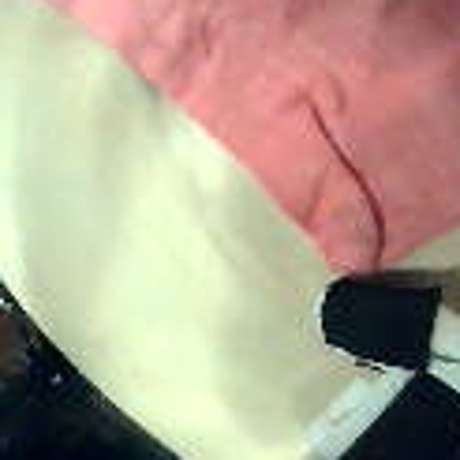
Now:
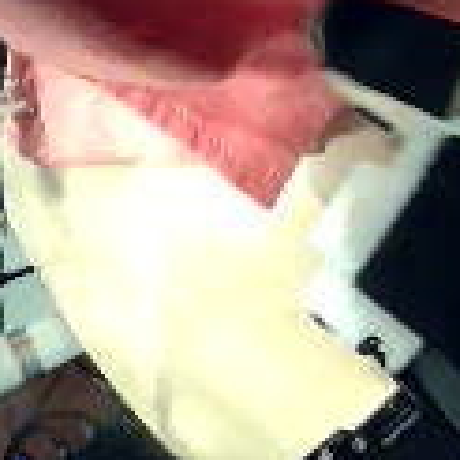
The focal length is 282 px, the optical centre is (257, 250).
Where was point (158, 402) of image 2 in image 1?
[63, 222]
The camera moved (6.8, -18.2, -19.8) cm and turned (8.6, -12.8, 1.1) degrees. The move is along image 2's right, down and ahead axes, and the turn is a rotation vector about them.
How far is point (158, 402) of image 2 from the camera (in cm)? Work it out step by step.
Match in image 1: (63, 222)
Lens distortion: too large to triangulate
Depth by eye ≈ 31.3 cm
